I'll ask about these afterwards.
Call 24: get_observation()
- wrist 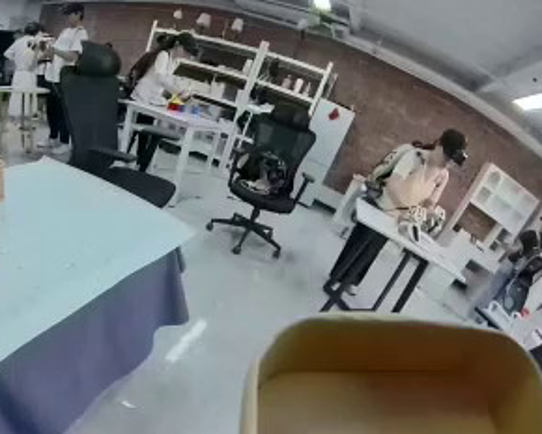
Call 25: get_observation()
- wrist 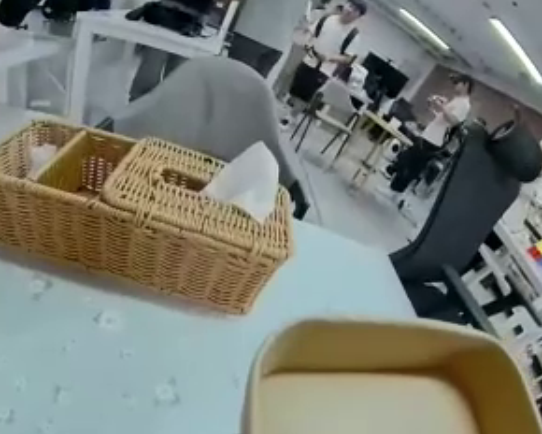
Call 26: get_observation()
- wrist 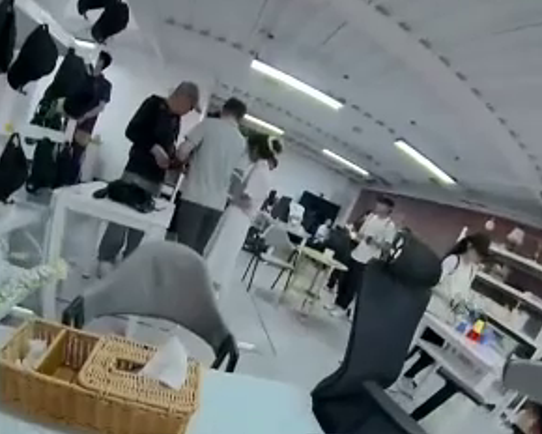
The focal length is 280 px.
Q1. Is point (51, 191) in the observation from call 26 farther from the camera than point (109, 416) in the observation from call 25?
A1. yes

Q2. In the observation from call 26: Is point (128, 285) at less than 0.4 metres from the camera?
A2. no

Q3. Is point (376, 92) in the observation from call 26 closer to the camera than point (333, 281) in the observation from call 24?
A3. no

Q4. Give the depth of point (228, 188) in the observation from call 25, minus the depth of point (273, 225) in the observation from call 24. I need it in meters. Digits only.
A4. -2.81

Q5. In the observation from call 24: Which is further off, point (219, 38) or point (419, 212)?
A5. point (219, 38)

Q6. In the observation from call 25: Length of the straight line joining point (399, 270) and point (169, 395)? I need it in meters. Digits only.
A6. 0.89

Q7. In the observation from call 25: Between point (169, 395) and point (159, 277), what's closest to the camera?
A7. point (169, 395)

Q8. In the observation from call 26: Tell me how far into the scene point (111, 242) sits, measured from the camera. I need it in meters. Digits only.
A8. 2.25

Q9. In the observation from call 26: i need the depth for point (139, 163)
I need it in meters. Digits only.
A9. 2.22

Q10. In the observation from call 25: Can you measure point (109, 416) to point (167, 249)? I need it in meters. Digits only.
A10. 0.15

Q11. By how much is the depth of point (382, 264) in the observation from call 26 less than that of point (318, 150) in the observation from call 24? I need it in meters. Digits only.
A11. 3.07

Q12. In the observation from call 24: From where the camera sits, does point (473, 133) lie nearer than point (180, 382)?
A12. no

